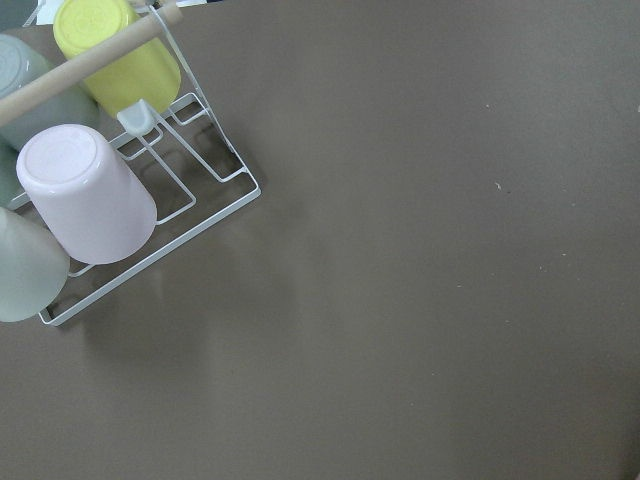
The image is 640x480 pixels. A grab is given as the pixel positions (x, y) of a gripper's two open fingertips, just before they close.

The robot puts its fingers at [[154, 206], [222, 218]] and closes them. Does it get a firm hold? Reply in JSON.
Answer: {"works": false, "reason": "misses"}

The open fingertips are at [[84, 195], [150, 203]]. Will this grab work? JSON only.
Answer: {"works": false, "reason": "misses"}

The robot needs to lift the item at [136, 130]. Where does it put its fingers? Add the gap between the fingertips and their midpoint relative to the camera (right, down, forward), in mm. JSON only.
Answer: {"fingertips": [[127, 135], [174, 123]], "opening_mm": 34, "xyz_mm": [-119, -80, 327]}

